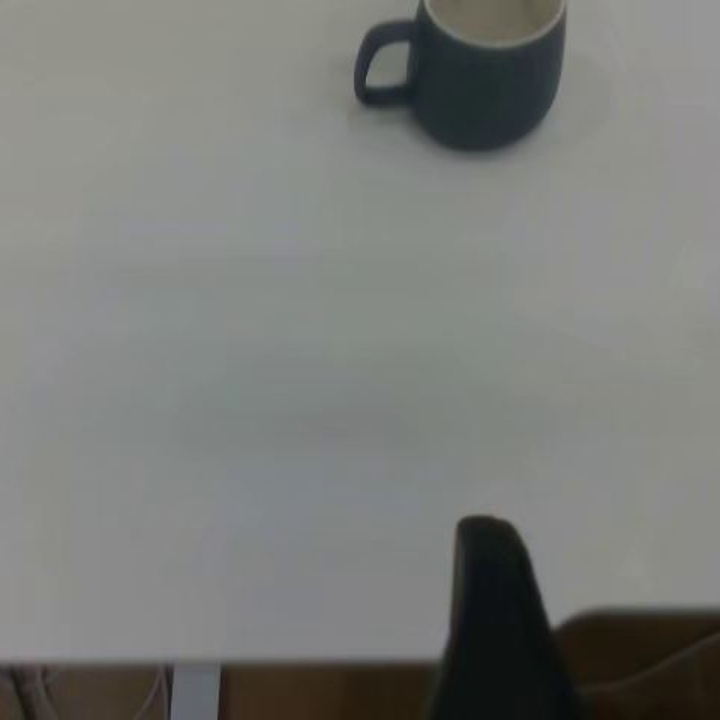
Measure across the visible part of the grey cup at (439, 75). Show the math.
Actual span ≈ 12.4 cm
Opposite edges: (354, 75), (560, 75)
Span in the image = 560 − 354 = 206 px
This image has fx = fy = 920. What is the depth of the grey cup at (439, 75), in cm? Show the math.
Distance = focal length × actual span / span in the image = 920 × 12.4 / 206 = 55.4 cm
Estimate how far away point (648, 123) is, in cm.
58.9
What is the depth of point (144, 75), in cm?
61.8
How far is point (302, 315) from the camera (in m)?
0.538
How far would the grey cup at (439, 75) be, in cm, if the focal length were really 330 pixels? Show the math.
Distance = focal length × actual span / span in the image = 330 × 12.4 / 206 = 19.9 cm
